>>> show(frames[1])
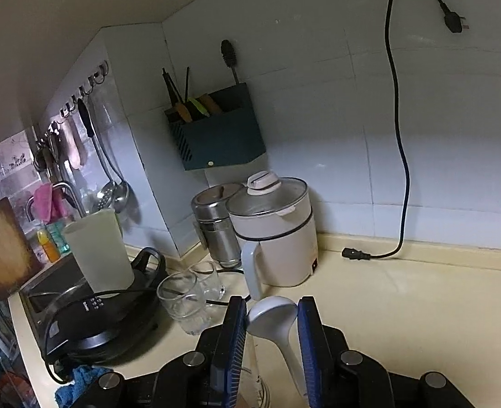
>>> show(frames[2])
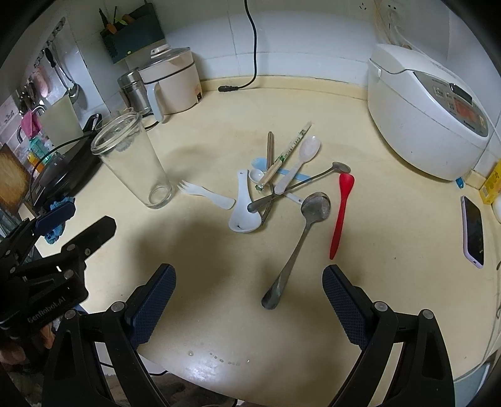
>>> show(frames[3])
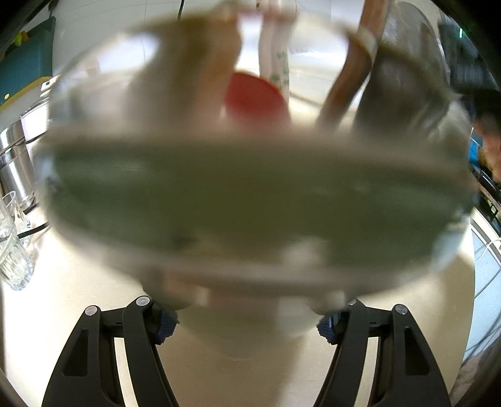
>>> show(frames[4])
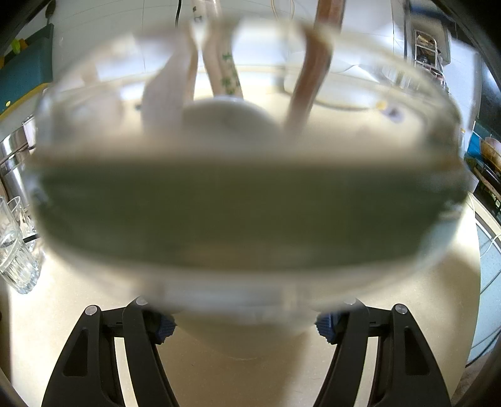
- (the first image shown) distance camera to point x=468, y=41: 30 cm.
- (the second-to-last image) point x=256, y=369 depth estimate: 10 cm.
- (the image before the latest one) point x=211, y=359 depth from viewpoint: 11 cm.
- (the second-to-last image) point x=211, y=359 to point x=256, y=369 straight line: 3 cm.
